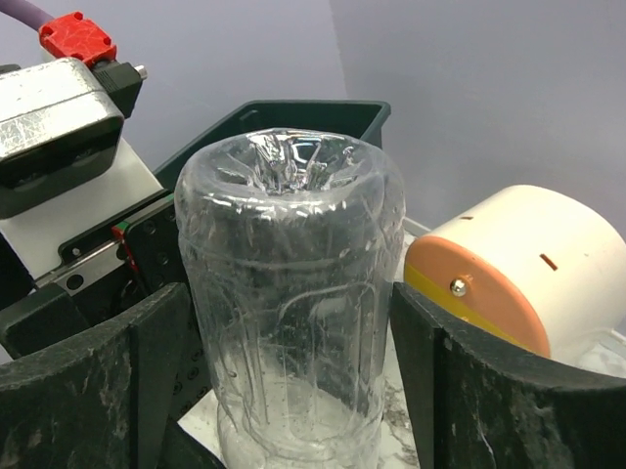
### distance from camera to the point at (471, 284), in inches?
roughly 19.3 inches

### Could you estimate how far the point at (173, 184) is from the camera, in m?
roughly 0.611 metres

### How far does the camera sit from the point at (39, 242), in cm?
roughly 14.5 centimetres

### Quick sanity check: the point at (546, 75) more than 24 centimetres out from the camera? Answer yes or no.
yes

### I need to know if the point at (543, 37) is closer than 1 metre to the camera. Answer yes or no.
yes

